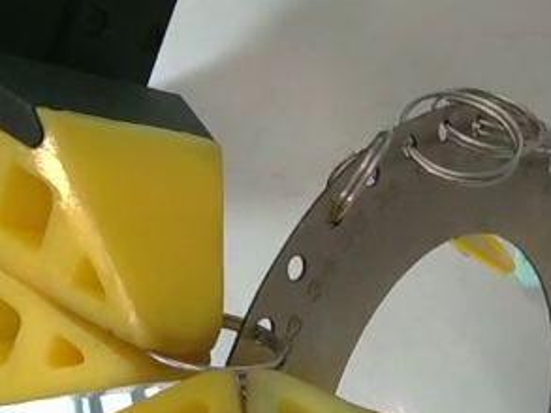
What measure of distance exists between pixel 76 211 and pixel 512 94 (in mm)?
225

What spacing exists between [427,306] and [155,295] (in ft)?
0.63

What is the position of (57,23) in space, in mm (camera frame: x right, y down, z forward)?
(-47, -40, 156)

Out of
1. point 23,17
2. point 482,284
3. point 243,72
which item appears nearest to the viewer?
point 23,17

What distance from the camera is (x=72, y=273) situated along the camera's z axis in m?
0.10

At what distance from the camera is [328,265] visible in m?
0.12

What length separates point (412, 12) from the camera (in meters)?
0.34

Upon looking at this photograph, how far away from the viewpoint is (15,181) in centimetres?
11.0

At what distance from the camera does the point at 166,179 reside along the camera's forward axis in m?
0.11

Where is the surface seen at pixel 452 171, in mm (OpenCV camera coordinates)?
(32, -6, 134)

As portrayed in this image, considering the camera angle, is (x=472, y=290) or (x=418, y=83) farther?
(x=418, y=83)

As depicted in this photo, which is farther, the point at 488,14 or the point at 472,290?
the point at 488,14

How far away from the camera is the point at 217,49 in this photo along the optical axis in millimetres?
426

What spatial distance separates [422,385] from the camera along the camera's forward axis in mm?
270

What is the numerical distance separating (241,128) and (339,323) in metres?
0.27

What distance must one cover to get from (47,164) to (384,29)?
0.870ft

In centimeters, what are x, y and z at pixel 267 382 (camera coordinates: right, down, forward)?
(-0.1, 2.0, 8.8)

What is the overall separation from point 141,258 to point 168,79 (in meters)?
0.36

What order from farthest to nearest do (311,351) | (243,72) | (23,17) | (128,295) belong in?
(243,72) > (23,17) > (311,351) > (128,295)

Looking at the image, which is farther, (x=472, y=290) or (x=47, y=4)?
(x=472, y=290)

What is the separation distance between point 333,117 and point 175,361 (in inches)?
9.98

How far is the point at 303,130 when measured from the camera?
0.35 metres

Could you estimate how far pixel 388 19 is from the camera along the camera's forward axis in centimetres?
34.5
